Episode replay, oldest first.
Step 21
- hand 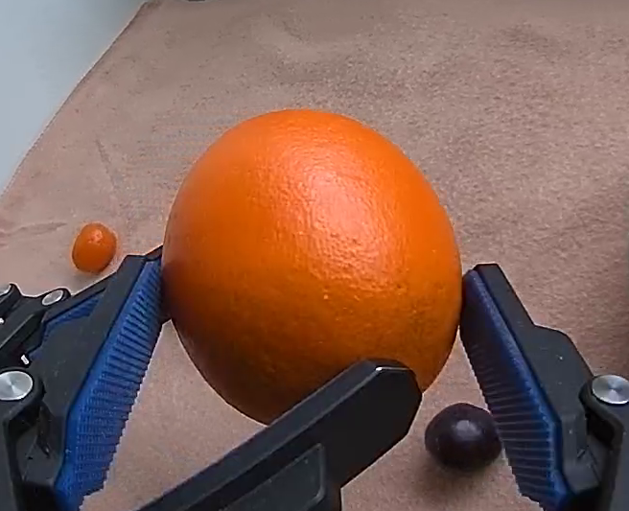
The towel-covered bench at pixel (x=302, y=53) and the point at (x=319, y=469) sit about 282 millimetres from each other.
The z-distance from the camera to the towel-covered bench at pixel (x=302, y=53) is 325 millimetres.
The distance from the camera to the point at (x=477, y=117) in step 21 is 249 millimetres.
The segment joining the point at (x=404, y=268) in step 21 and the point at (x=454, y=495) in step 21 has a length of 118 millimetres.
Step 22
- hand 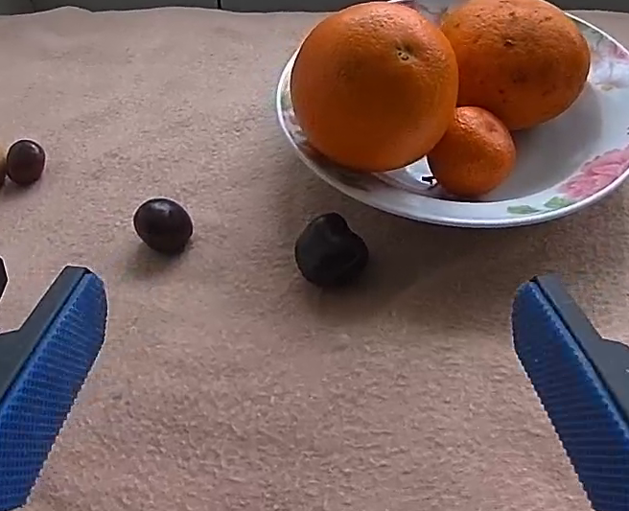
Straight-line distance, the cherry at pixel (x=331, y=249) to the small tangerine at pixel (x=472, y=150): 68 millimetres.
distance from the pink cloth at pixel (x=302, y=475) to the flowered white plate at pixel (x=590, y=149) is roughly 177 millimetres
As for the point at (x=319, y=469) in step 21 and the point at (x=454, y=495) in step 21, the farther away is the point at (x=454, y=495) in step 21.
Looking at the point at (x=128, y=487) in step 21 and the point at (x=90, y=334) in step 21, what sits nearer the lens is the point at (x=90, y=334) in step 21.
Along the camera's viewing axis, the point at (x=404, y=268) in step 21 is 102 millimetres out.
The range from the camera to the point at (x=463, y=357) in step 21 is 206 millimetres.
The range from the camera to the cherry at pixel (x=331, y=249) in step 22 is 219 millimetres.
